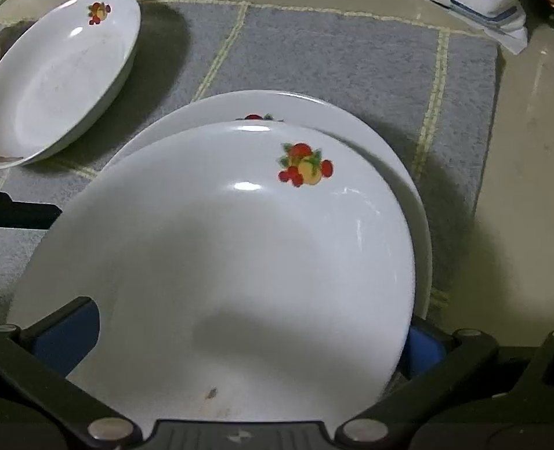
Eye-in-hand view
Now determine: the spot at pixel (520, 40) or the spot at pixel (39, 106), which is farther from the camera? Checking the spot at pixel (520, 40) against the spot at pixel (39, 106), the farther from the camera turns out to be the spot at pixel (39, 106).
How far does the camera sit from the spot at pixel (114, 30)? A rough figure will do. The distance from the camera to the spot at pixel (114, 30) is 32 cm.
Measured from the camera, is the spot at pixel (520, 253) farther than the spot at pixel (404, 4)? No.
does the camera sit more than 37 cm from the spot at pixel (315, 273) No.
Guess how far the spot at pixel (499, 336) is from the lens. A rough figure will do. The depth of the spot at pixel (499, 336) is 17 cm.
